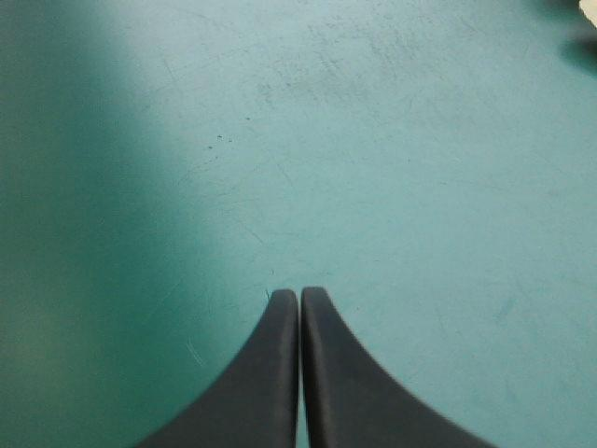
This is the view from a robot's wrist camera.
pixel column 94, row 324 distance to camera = 11.4 in.
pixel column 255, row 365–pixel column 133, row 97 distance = 15.1 in.
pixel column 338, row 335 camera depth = 3.6 in.
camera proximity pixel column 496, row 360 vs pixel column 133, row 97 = Pixel column 496, row 360.
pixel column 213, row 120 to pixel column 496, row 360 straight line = 10.9 in.
